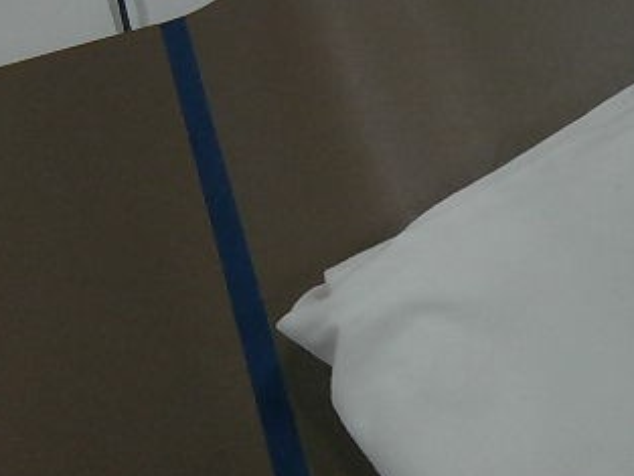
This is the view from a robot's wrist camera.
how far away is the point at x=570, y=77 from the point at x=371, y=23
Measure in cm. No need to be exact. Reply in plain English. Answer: It's about 8 cm.
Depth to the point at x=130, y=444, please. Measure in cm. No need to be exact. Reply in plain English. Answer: Roughly 30 cm from the viewpoint.
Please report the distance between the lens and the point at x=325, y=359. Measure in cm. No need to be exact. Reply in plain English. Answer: Approximately 30 cm.
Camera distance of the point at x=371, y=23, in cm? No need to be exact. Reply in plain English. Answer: The depth is 36 cm.
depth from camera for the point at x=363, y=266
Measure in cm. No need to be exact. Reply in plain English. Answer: Estimated at 31 cm.
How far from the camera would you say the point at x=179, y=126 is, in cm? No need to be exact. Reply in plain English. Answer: The point at x=179, y=126 sits about 35 cm away.
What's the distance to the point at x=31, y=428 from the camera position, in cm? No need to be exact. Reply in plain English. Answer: The point at x=31, y=428 sits about 30 cm away.
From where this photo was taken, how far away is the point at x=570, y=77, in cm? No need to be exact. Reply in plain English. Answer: Estimated at 34 cm.
